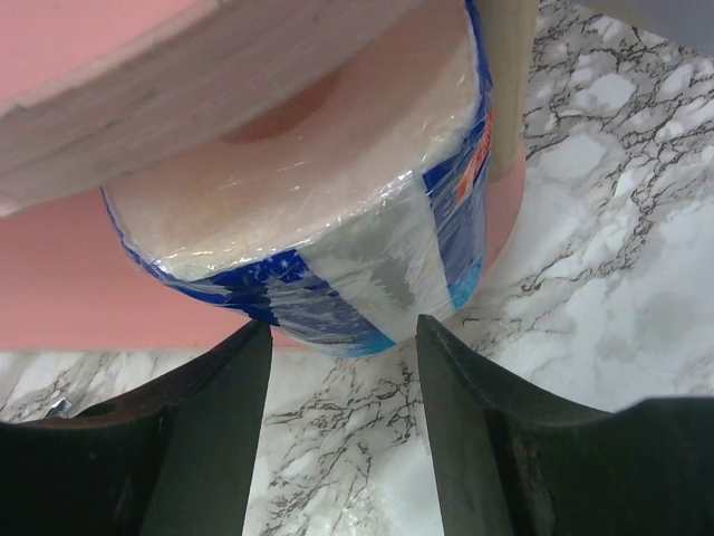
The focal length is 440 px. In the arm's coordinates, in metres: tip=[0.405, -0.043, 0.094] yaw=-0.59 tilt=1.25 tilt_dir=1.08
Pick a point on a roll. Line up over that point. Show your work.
Roll: pixel (328, 222)
Where the gripper would land: (342, 328)
Offset right in the picture ≈ 0.018 m (as if seen from straight overhead; perspective puts the point's pixel left of the landing spot)
Offset up in the picture ≈ 0.005 m
Picture right, in the arm's axes = (cos(yaw), sin(yaw)) = (cos(-0.59), sin(-0.59)) = (0.831, -0.556)
Picture up, in the arm's axes = (-sin(yaw), cos(yaw)) = (0.556, 0.831)
Move = offset right · picture right + offset up · picture up = 0.018 · (0.831, -0.556) + 0.005 · (0.556, 0.831) = (0.018, -0.006) m
New position = tip + move = (0.405, -0.043) + (0.018, -0.006) = (0.423, -0.049) m
Distance to move = √(0.018² + (-0.006)²) = 0.019 m
Lined up before the move (within 0.02 m)? 0.019 < 0.02, so yes
